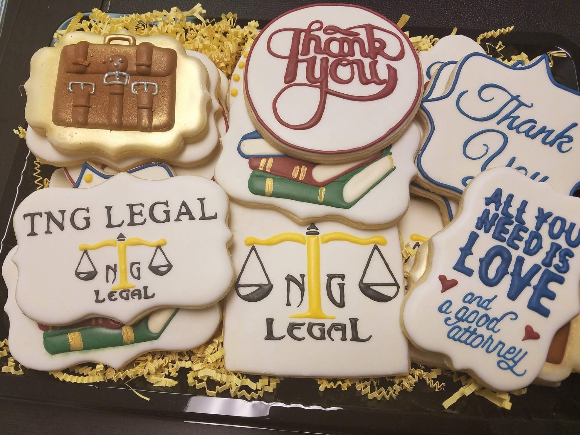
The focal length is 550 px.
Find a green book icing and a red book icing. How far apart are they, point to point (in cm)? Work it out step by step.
Green book icing: pixel (309, 191), depth ≈ 24.6 cm
Red book icing: pixel (306, 169), depth ≈ 25.0 cm
Gap across the image ≈ 1.0 cm
Depth gap = 25.0 - 24.6 = 0.4 cm
Distance = √(gap across the image² + depth gap²) = √(1.0² + 0.4²) = 1.1 cm
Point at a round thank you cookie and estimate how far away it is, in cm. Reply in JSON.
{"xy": [332, 83], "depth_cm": 25.0}
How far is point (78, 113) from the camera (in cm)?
24.8
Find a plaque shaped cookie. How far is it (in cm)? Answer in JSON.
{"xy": [122, 249], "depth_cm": 23.6}
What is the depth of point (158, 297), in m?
0.23
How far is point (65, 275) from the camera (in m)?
0.24
